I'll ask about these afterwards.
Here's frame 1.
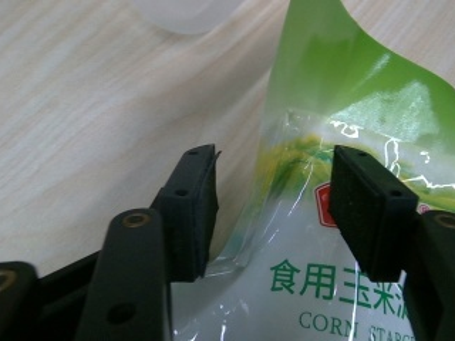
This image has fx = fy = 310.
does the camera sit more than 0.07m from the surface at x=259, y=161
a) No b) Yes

b

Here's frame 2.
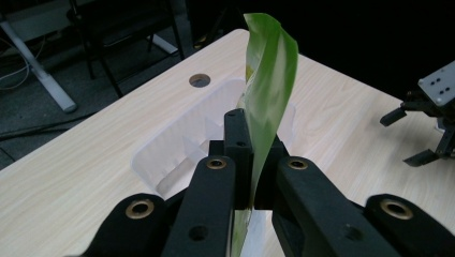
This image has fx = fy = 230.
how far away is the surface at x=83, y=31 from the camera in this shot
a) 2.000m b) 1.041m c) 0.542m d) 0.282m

b

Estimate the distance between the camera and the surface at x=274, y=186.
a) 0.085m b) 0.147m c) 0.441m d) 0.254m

a

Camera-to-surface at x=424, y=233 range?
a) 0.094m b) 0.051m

b

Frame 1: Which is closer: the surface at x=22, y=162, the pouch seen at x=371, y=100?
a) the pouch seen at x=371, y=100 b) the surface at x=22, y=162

b

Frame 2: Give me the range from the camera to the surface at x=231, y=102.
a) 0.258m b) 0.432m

b

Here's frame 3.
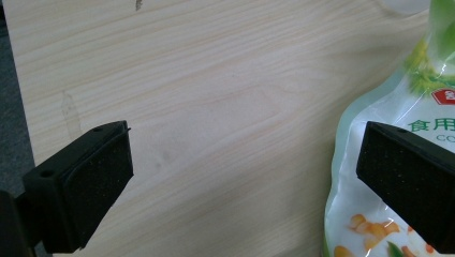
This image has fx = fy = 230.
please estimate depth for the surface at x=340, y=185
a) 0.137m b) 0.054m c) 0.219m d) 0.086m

a

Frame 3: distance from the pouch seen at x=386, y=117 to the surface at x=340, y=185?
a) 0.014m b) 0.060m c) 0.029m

b

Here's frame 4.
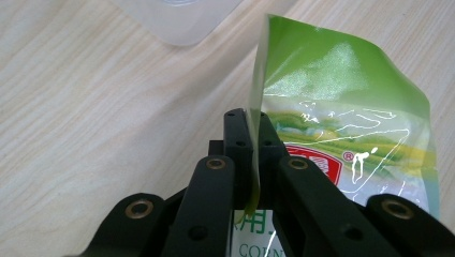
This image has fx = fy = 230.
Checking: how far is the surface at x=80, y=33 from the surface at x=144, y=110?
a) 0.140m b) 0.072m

b

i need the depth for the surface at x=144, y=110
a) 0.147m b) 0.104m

a

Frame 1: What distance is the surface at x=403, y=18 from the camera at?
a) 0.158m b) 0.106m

a

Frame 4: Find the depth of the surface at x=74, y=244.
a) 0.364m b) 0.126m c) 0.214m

b

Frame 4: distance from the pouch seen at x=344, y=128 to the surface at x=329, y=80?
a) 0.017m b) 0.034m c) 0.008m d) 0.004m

b

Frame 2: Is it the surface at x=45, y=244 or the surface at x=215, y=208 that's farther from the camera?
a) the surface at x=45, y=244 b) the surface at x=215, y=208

a

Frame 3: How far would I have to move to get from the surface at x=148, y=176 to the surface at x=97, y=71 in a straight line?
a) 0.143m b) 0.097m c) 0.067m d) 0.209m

b

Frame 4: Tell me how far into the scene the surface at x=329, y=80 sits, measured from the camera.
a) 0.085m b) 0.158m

b

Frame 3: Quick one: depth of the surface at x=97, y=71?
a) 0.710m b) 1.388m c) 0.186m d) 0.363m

c

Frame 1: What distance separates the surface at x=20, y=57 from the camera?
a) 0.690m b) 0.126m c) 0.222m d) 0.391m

b

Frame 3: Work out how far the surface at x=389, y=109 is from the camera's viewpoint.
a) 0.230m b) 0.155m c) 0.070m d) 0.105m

b

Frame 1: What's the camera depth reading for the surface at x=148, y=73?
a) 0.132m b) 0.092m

a

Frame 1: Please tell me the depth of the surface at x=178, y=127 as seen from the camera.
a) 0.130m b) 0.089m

a

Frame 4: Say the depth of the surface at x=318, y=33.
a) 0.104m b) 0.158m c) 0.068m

b

